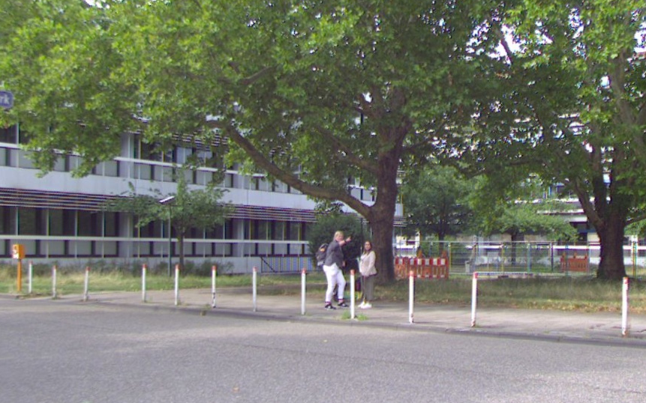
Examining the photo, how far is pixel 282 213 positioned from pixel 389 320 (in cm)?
3263

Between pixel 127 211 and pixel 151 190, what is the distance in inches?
60.3

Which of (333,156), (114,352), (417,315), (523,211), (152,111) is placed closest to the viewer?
(114,352)

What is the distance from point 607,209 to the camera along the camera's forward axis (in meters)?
28.8

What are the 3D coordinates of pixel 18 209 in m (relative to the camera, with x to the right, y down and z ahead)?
(-14.81, 0.41, 36.72)

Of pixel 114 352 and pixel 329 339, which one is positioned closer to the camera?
pixel 114 352

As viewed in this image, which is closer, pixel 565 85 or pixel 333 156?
pixel 565 85

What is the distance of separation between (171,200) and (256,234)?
9780 millimetres

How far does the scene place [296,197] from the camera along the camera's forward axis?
44.7m

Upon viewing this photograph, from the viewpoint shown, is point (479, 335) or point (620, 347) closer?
point (620, 347)

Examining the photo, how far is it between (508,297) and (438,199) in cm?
3630

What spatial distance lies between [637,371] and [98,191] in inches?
1160

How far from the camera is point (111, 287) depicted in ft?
79.8

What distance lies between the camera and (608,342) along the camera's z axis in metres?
11.0

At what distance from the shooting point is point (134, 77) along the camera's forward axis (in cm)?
1487

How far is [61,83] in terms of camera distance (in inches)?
679

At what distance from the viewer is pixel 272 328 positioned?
12.9 m

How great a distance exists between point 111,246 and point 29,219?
412 centimetres

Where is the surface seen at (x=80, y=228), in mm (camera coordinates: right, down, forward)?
(-12279, 1358, 38164)

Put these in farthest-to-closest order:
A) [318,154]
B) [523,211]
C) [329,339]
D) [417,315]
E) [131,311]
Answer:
[523,211], [318,154], [131,311], [417,315], [329,339]

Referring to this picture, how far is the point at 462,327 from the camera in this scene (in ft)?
41.4

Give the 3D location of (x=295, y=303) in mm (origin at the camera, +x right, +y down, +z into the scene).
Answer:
(-635, 2336, 17526)

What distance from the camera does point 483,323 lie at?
1289 cm
